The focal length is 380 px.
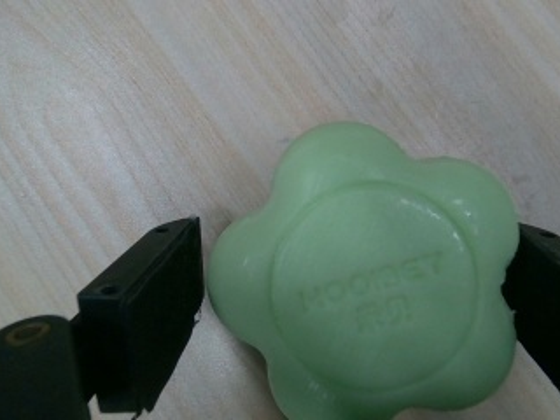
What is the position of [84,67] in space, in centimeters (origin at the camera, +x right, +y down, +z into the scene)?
(-5.5, -4.0, 11.1)

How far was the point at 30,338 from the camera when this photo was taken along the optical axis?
0.061 metres

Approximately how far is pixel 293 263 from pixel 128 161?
0.066 m

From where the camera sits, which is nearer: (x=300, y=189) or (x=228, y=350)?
(x=300, y=189)

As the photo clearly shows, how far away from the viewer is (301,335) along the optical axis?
6.8 cm

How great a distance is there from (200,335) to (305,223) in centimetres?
6.0

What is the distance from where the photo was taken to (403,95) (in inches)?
4.08

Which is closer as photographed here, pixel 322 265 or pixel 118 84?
pixel 322 265

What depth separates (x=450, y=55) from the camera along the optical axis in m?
0.102

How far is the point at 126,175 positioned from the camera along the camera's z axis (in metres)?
0.111

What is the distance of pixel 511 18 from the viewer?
0.101 metres

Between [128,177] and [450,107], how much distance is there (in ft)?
0.303

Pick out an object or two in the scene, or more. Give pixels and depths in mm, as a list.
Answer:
- green flower-shaped soap (368, 289): 65 mm

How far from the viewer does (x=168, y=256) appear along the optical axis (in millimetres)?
75

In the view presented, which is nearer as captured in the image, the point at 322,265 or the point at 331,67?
the point at 322,265

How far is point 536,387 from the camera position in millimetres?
101

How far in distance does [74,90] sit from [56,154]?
0.062 feet

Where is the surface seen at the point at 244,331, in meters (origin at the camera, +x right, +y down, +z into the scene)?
(-0.007, 0.023, 0.072)
